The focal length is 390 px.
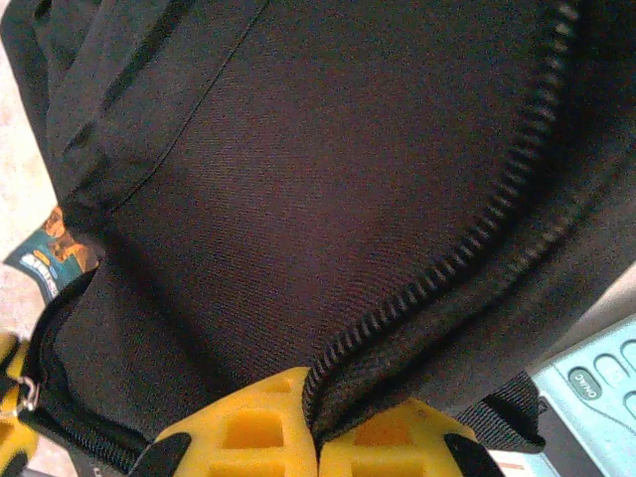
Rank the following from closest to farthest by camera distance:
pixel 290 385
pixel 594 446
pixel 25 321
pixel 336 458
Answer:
pixel 336 458 → pixel 290 385 → pixel 594 446 → pixel 25 321

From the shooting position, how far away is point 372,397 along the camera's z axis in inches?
2.58

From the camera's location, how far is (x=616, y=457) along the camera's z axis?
0.196 meters

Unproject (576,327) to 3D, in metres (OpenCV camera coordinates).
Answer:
(0.148, 0.049, 0.222)

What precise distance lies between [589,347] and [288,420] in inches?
7.82

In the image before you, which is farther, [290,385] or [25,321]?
[25,321]

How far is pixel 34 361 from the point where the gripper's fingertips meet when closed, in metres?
0.117

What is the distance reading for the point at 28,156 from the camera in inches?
19.90

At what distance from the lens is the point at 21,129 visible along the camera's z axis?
0.507m

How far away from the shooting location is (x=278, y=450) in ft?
0.195

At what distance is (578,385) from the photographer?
202 mm

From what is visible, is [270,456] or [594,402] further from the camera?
[594,402]

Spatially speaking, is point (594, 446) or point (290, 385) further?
point (594, 446)

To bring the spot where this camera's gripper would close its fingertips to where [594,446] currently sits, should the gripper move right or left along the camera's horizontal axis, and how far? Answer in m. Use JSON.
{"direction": "right", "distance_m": 0.142}

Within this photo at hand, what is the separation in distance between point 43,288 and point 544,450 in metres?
0.560

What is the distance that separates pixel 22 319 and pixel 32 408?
543 mm

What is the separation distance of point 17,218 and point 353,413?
0.640m

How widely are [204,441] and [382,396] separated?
3.0 centimetres

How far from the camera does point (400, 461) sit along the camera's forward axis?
58 millimetres

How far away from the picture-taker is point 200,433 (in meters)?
0.064

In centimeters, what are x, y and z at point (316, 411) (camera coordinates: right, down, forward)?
(0.0, 2.9, 6.7)

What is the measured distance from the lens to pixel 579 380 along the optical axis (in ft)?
0.661

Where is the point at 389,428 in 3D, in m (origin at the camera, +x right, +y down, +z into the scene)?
(0.013, 0.033, 0.069)

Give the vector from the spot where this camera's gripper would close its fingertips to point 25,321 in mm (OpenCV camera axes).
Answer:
(-426, 79, 469)

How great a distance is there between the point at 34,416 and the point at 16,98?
531 mm

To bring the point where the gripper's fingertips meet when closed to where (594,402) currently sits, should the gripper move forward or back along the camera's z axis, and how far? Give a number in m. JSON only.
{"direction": "forward", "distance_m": 0.107}

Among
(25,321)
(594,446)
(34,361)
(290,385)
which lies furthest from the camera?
(25,321)
